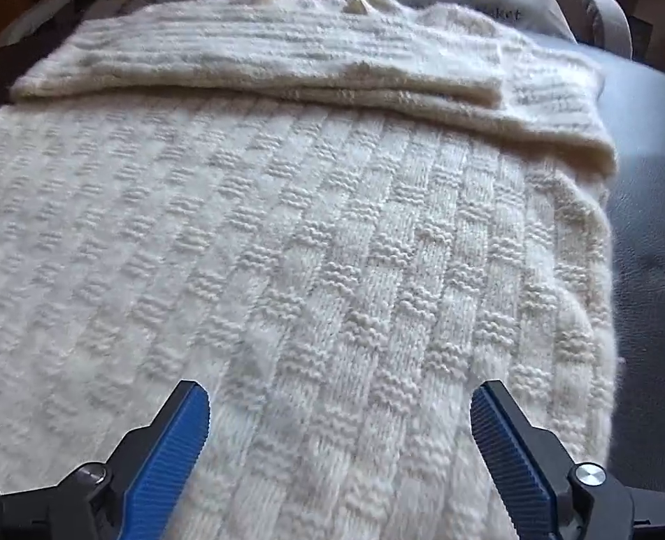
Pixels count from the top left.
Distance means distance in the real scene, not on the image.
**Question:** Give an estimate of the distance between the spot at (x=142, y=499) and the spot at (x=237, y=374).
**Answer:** 7.3 cm

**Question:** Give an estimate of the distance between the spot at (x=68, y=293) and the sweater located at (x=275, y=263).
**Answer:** 9.3 cm

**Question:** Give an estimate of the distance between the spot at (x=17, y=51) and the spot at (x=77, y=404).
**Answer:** 63.5 cm

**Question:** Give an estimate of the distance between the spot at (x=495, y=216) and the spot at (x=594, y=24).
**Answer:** 63.4 cm

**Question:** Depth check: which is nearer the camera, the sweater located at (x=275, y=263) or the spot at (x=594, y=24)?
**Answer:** the sweater located at (x=275, y=263)

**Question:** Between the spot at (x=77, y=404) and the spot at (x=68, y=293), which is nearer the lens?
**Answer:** the spot at (x=77, y=404)

